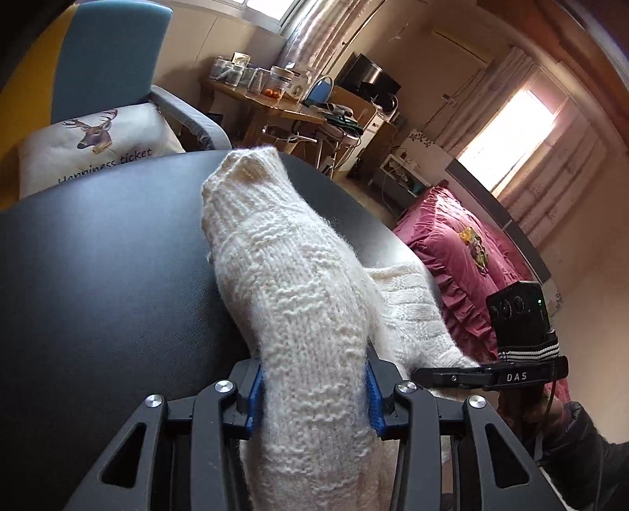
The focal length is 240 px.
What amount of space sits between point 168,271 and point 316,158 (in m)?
1.590

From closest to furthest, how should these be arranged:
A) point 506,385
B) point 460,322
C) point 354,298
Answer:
point 354,298, point 506,385, point 460,322

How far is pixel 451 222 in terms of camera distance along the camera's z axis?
970 mm

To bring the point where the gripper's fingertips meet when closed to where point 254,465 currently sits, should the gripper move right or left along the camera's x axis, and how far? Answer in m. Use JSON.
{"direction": "left", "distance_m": 0.024}

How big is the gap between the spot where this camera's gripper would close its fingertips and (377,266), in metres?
0.306

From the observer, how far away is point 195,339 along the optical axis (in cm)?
18.8

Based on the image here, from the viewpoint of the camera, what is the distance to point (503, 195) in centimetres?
190.0

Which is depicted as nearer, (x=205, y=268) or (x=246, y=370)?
(x=246, y=370)

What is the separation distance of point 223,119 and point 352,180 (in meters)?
1.499

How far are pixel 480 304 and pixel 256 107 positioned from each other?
1166mm

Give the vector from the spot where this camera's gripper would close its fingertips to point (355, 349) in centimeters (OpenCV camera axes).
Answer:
(1.7, -0.5, -3.7)

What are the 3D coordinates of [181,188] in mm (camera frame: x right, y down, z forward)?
(-191, -124, 293)

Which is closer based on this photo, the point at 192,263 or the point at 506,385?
the point at 506,385

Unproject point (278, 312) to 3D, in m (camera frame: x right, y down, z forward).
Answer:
(-0.014, 0.016, 0.099)

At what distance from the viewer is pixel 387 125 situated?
2.092 m

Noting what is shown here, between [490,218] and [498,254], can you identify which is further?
[490,218]

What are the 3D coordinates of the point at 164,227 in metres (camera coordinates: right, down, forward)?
(-0.175, -0.056, 0.240)

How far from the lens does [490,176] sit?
1.915 m

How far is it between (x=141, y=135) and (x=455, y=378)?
2.614 feet

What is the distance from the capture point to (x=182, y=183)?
0.299m

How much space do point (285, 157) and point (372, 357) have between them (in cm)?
55.6

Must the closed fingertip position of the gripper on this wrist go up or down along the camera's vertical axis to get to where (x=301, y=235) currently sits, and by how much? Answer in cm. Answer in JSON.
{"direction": "up", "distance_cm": 5.5}

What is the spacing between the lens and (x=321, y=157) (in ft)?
5.271

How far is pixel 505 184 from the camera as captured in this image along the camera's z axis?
1836 millimetres

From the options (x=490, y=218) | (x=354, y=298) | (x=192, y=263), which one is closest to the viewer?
(x=354, y=298)

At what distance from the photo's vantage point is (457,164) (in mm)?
2064

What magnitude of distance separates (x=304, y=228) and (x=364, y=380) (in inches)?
3.09
